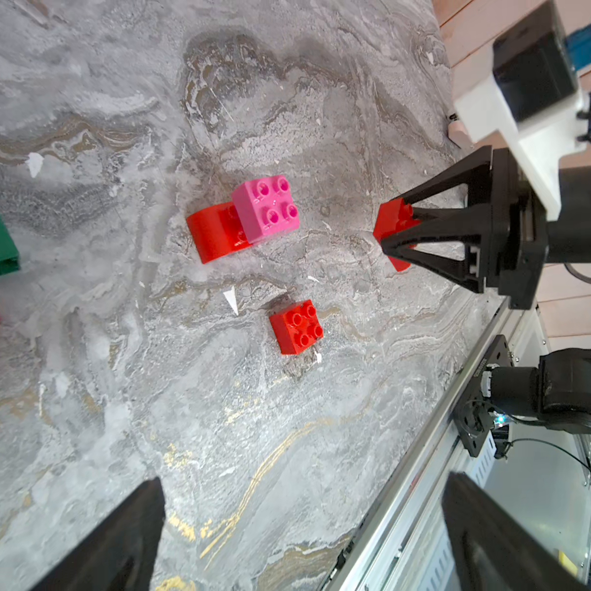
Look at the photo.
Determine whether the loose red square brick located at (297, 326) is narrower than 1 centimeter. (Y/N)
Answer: N.
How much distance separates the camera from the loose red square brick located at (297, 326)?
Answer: It's roughly 254 millimeters from the lens.
